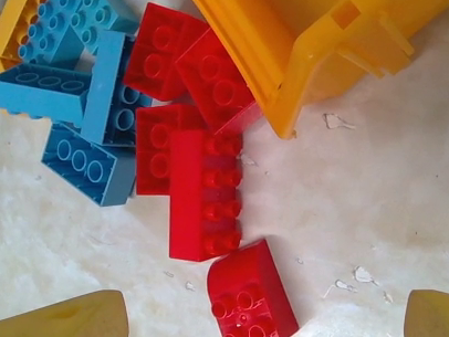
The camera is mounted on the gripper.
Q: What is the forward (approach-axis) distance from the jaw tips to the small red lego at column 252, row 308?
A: 8.2 cm.
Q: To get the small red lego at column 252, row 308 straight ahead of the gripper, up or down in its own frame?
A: Down.
